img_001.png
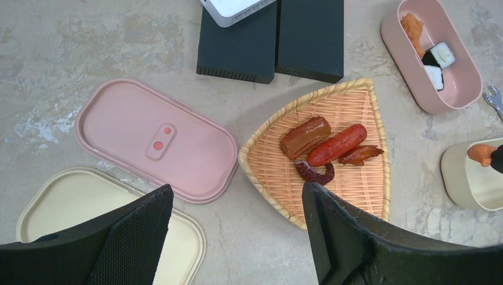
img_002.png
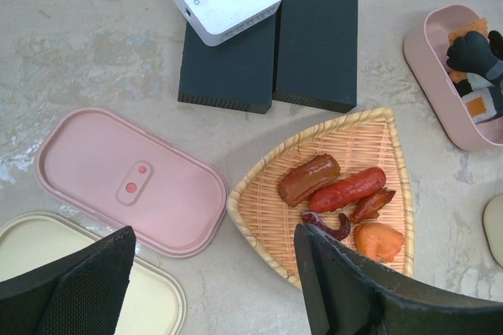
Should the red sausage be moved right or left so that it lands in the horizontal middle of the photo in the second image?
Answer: left
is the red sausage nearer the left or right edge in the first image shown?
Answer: right
